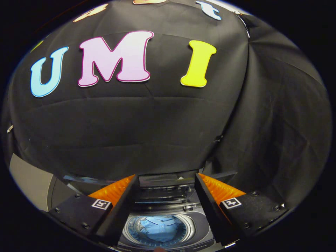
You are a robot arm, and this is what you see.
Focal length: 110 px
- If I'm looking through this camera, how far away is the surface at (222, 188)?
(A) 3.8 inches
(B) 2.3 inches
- A
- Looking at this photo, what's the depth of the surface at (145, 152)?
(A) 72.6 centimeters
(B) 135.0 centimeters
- A
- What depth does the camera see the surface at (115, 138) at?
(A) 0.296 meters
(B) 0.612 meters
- B
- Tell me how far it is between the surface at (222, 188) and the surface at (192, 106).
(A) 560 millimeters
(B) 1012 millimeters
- A
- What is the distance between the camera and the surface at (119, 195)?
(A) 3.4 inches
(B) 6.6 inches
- A
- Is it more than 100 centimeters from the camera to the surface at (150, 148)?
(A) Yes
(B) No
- B
